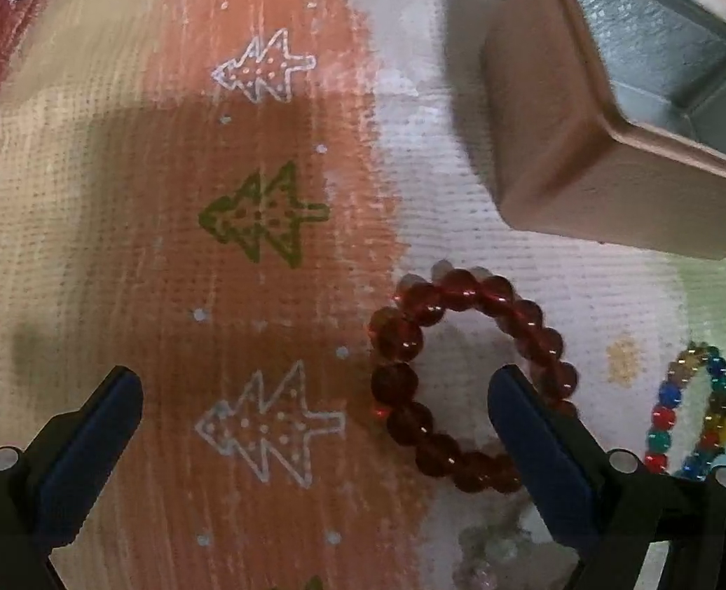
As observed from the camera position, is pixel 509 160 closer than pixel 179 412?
No

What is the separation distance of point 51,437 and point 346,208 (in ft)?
0.371

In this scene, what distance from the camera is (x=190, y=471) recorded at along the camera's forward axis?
0.116 meters

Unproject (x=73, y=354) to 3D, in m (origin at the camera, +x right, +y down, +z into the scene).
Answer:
(-0.096, 0.023, 0.120)

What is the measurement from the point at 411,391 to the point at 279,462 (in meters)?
0.045

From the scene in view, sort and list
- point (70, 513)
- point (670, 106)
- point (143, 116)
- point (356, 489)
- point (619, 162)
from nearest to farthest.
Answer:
point (70, 513) → point (619, 162) → point (356, 489) → point (143, 116) → point (670, 106)

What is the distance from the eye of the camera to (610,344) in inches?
5.82

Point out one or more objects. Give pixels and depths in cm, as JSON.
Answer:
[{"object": "striped cloth", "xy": [141, 183], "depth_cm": 13.8}]

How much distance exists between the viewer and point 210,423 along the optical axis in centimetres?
12.1

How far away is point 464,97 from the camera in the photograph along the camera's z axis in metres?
0.164

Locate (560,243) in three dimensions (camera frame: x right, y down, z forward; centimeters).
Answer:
(7.7, -1.8, 15.5)

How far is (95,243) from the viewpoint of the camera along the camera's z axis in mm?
131

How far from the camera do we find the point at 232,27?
156 mm

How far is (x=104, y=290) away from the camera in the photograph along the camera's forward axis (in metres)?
0.127

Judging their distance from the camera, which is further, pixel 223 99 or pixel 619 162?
pixel 223 99

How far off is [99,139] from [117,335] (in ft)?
0.264

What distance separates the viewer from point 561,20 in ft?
0.326

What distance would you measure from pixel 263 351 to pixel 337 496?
5.1cm
